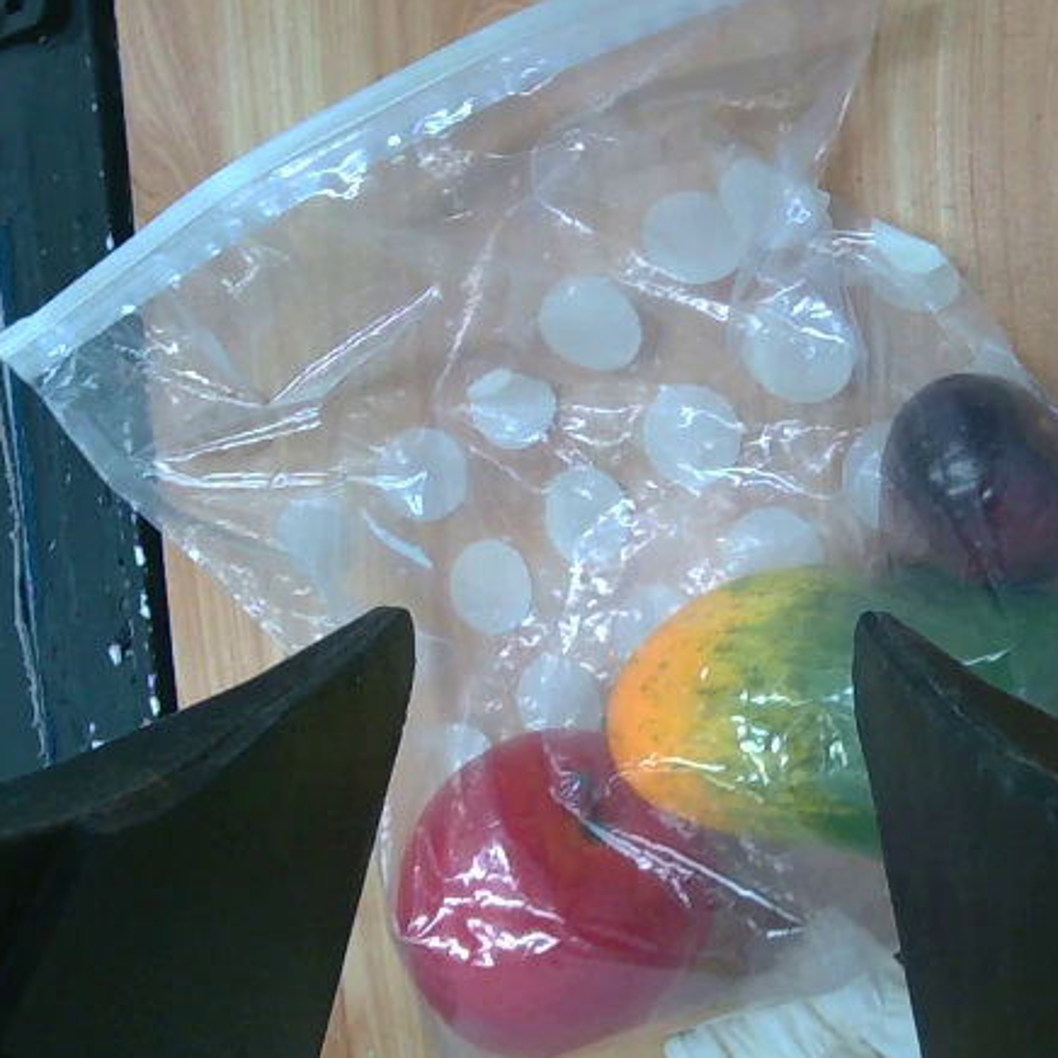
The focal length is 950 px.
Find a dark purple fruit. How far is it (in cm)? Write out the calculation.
Position in the image: (993, 488)
Opposite edges: (975, 578), (1015, 383)
Size in the image = √((1015 - 975)² + (578 - 383)²) = 199 px
Physical size ≈ 4.4 cm
Depth = focal length · physical size / size in the image = 950 · 4.4 / 199 = 21.0 cm
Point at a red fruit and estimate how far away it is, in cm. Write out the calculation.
Position in the image: (556, 901)
Opposite edges: (440, 792), (652, 1009)
Size in the image = √((652 - 440)² + (1009 - 792)²) = 303 px
Physical size ≈ 7.2 cm
Depth = focal length · physical size / size in the image = 950 · 7.2 / 303 = 22.6 cm
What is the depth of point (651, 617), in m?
0.276
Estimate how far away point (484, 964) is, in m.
0.214
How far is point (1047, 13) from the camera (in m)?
0.226
